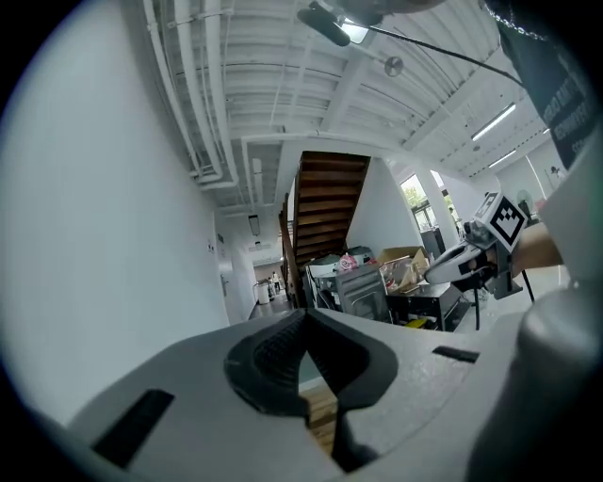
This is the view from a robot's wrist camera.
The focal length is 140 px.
Input: What depth does the camera see the surface at (x=316, y=256) at? (Unit: metres)
Output: 3.43 m
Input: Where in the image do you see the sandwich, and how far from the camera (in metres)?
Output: not in frame
Input: Point to the appliance.
Output: (x=363, y=294)
Input: How far is the surface at (x=357, y=255) located from the surface at (x=363, y=169)? (Unit: metres)
Output: 1.53 m
